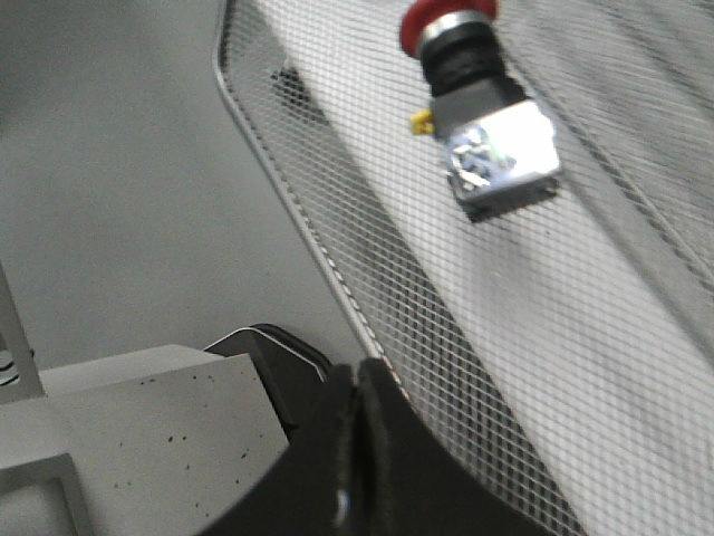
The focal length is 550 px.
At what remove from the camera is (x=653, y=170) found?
0.283m

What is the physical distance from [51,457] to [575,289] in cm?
47.0

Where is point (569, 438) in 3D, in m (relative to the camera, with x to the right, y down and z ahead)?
(0.100, 0.085, 0.257)

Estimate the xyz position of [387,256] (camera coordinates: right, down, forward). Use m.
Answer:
(0.019, 0.001, 0.311)

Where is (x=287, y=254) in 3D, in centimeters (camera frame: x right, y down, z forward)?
(-14.3, -0.2, 118.1)

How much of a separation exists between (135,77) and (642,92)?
4.584 feet

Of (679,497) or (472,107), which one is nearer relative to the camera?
(472,107)

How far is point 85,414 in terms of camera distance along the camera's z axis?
55.9cm

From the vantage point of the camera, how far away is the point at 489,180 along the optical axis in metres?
0.192

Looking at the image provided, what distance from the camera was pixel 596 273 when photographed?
0.907ft

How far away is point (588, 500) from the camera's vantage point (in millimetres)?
249

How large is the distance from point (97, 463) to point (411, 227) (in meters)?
0.424

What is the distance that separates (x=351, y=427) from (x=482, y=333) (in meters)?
0.205

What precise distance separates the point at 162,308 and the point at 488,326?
42.40 inches

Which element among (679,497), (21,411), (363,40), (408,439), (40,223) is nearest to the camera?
(408,439)

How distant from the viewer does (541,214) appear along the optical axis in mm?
292

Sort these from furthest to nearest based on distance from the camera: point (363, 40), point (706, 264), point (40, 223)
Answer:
1. point (40, 223)
2. point (363, 40)
3. point (706, 264)

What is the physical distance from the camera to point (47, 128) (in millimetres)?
1471

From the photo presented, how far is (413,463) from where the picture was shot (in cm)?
7.5

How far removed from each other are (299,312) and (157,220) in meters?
0.434

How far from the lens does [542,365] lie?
0.269 meters

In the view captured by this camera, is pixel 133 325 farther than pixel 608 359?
Yes

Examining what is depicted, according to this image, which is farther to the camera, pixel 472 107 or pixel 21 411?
pixel 21 411
